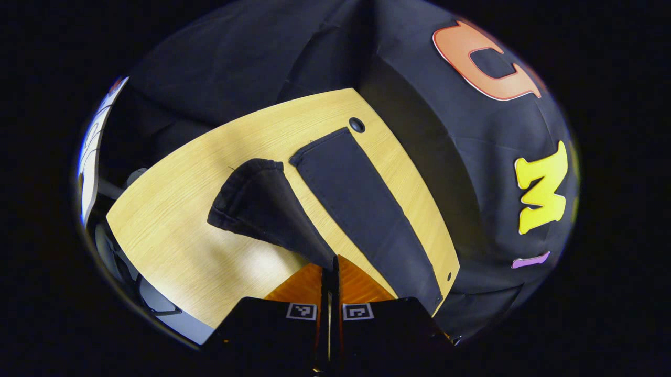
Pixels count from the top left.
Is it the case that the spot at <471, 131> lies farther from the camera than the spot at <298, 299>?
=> yes
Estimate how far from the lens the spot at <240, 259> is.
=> 20.8 centimetres
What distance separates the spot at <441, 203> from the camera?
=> 53.1 centimetres
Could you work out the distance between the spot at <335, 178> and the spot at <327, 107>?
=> 23.3 centimetres
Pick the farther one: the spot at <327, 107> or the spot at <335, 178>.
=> the spot at <327, 107>
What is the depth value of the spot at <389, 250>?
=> 36.4 centimetres
